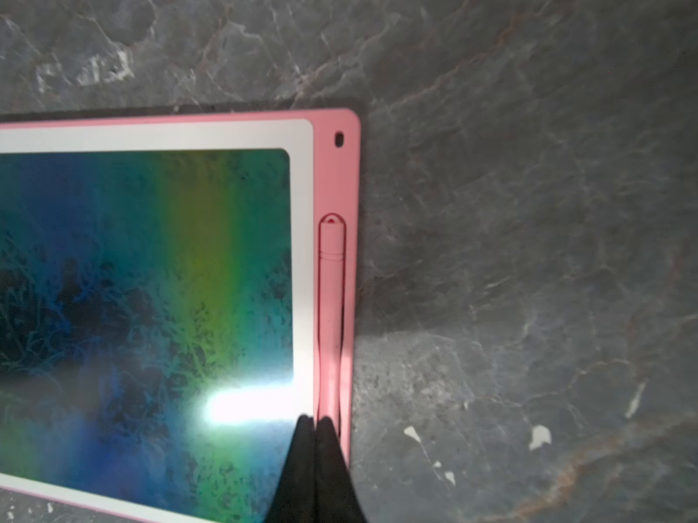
what is distance of the smooth pink stylus at (331,316) to the camera
Use a full sentence.
The distance between the lens and the smooth pink stylus at (331,316) is 11.3 cm.
Need to know how much deeper the spot at pixel (634,480) is than the spot at pixel (335,18). Use a full sentence.
The distance from the camera to the spot at pixel (634,480) minus the distance to the spot at pixel (335,18) comes out to 2.4 cm.
I'd like the distance from the camera to the glossy pink-rimmed tablet at (335,172). Use a full sentence.
Seen from the camera, the glossy pink-rimmed tablet at (335,172) lies at a depth of 10.3 cm.
How much farther from the camera is the spot at pixel (605,505) than the spot at pixel (492,39)? Use a full sentence.
The front-to-back separation from the spot at pixel (492,39) back to the spot at pixel (605,505) is 2.9 cm.
What's the distance from my viewpoint to the spot at pixel (185,146)? Use a full sentence.
The picture puts the spot at pixel (185,146) at a depth of 10.6 cm.
If you measured straight from the spot at pixel (634,480) to the glossy pink-rimmed tablet at (335,172) with a ruler, what would you get? Use a full sentence.
A straight line from the spot at pixel (634,480) to the glossy pink-rimmed tablet at (335,172) would be 15.4 cm long.
